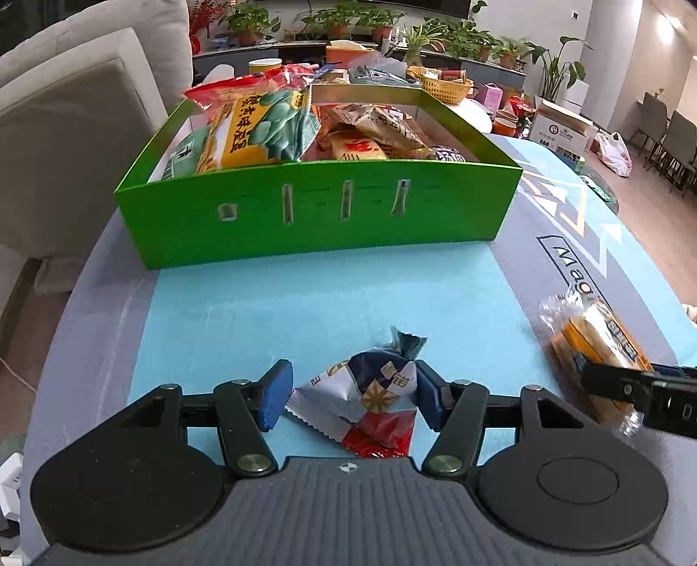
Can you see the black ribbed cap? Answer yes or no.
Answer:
No
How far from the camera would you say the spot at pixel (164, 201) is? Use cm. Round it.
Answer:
It's 16 centimeters away.
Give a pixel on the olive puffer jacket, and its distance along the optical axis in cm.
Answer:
No olive puffer jacket in view, so I can't say.
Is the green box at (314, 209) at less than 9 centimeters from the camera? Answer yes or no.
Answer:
No
